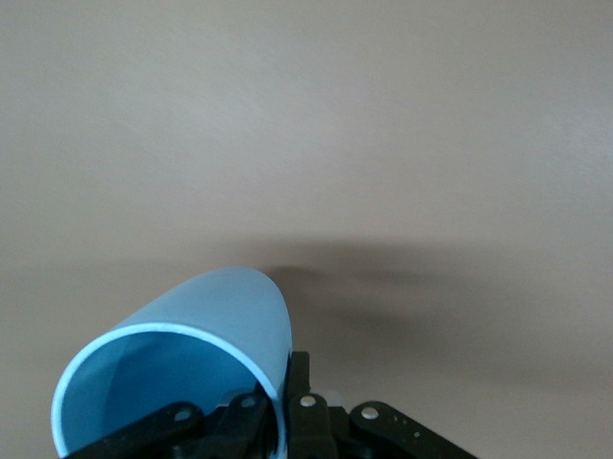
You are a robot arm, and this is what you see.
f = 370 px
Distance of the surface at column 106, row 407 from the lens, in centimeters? About 14.2 centimeters.
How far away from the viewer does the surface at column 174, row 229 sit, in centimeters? About 29.1 centimeters.
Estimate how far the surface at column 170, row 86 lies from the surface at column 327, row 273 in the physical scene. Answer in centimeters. About 18.5 centimeters.
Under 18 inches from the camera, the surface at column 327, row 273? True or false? True.
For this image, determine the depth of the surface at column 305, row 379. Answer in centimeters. About 13.6 centimeters.
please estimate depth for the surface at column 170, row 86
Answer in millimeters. About 273 millimeters.
